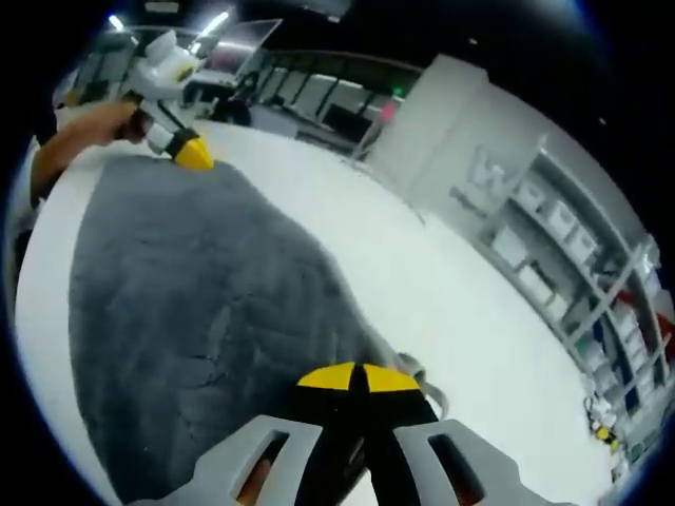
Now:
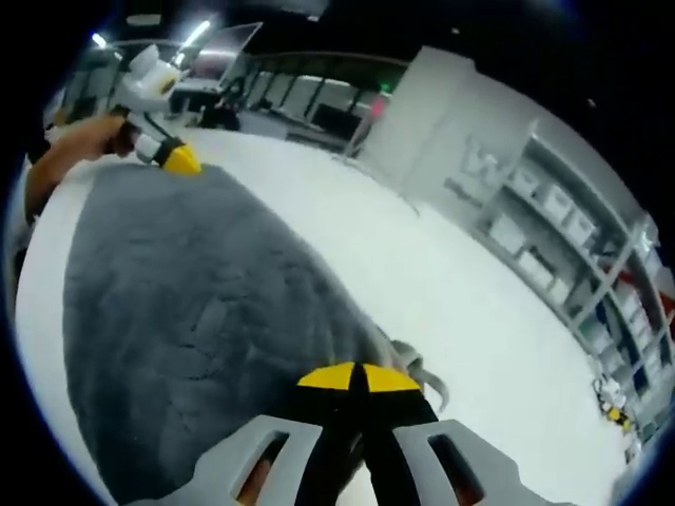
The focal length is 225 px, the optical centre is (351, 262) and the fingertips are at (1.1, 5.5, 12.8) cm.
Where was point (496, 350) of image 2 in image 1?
[494, 364]
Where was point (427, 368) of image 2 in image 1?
[430, 381]
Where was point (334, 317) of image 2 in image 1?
[340, 321]
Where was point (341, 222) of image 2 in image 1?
[349, 229]
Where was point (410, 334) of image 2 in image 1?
[414, 344]
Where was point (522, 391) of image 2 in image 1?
[517, 405]
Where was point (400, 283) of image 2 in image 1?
[405, 292]
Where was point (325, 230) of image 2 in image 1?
[334, 236]
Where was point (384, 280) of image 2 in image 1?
[390, 289]
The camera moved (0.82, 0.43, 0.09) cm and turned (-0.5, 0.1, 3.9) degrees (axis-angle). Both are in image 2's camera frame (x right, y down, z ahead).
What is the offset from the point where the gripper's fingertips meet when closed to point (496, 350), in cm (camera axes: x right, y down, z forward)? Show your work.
Match in image 1: (494, 364)
Lens distortion: too large to triangulate
Estimated depth: about 23.3 cm
Right of the camera: about 19.0 cm
Down from the camera: about 11.5 cm
Offset = (right, down, depth) - fingertips = (19.0, 11.5, 23.3) - (1.1, 5.5, 12.8) = (17.9, 6.0, 10.5) cm
If I closed now, would that point be between the fingertips? no
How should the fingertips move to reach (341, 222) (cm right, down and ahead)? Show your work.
Match in image 1: (349, 229)
Lens distortion: small
Without the rotation = (349, 229) rotated by (0.5, -0.1, -3.9) degrees = (346, 227)
Shift in x = 346 - 341 = 5 px, too small to triangulate
Estimated depth: about 32.2 cm
Right of the camera = (x - centre x) * depth / focal length = (341 - 351) * 32.2 / 225 = -1.4 cm
Down from the camera = (y - centre y) * depth / focal length = (222 - 262) * 32.2 / 225 = -5.7 cm
Offset = (right, down, depth) - fingertips = (-1.4, -5.7, 32.2) - (1.1, 5.5, 12.8) = (-2.5, -11.2, 19.4) cm
If I closed now, would that point be between the fingertips? no
